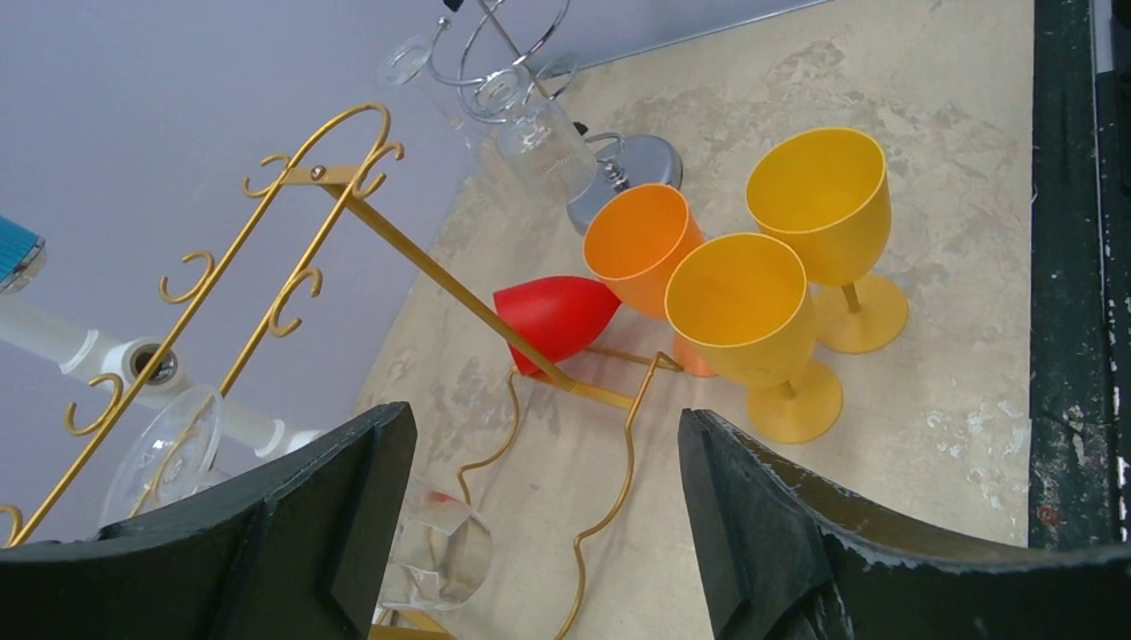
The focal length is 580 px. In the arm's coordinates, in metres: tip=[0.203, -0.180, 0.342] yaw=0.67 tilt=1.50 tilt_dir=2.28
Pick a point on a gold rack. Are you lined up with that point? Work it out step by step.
Gold rack: pixel (343, 183)
Where the gripper would land if lowered straight down: (818, 620)
Error right in the image ≈ -0.127 m
Error up in the image ≈ 0.170 m
Image right, in the arm's axes = (cos(yaw), sin(yaw)) = (cos(0.67), sin(0.67)) = (0.784, 0.621)
Image up, in the arm's axes = (-sin(yaw), cos(yaw)) = (-0.621, 0.784)
Move = error right × image right + error up × image up = -0.127 × (0.784, 0.621) + 0.170 × (-0.621, 0.784) = (-0.205, 0.054) m
Goal = tip + move = (0.203, -0.180) + (-0.205, 0.054) = (-0.002, -0.126) m
Length of the move = √((-0.205)² + 0.054²) = 0.212 m
Lined up (within 0.02 m)? 0.212 ≥ 0.02, so no
